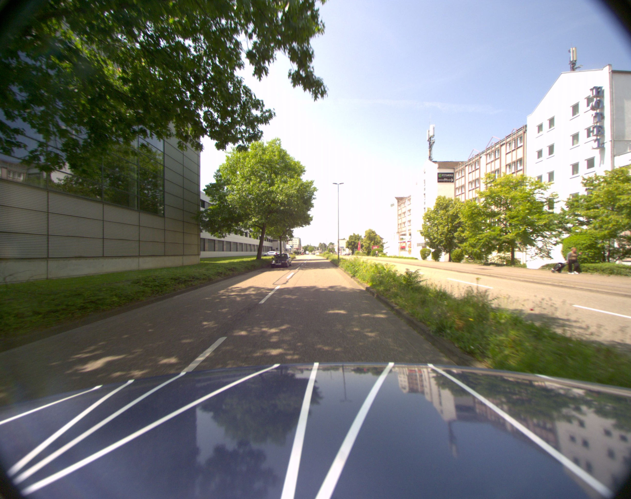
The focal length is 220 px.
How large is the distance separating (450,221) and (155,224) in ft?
100

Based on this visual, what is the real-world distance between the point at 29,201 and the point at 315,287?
13562mm

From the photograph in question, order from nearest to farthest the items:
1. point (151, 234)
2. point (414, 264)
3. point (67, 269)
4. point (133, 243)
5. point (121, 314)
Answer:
point (121, 314), point (67, 269), point (133, 243), point (151, 234), point (414, 264)

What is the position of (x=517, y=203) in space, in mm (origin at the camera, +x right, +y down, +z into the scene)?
(15789, -3814, 17384)

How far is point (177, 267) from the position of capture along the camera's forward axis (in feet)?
63.4

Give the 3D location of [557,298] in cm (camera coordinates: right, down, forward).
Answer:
(863, 165, 795)

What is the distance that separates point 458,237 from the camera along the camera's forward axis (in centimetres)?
2849

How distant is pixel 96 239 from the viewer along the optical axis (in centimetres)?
1313

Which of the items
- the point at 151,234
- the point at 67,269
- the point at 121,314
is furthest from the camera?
the point at 151,234

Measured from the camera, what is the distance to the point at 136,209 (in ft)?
53.2

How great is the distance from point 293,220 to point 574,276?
2245 centimetres

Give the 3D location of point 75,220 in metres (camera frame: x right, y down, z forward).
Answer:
(-12.99, -1.70, 11.91)

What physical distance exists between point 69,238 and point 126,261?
12.6ft

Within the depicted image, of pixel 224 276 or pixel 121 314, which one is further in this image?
pixel 224 276

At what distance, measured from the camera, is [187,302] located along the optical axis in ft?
25.2

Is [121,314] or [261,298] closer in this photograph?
[121,314]

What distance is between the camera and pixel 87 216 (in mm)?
12573

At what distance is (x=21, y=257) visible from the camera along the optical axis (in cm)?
978

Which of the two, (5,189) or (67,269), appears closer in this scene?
(5,189)

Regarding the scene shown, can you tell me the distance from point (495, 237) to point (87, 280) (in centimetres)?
2794

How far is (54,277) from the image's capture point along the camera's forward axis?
1102 centimetres

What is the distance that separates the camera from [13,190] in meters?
9.52

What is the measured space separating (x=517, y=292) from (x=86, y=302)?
1422 cm
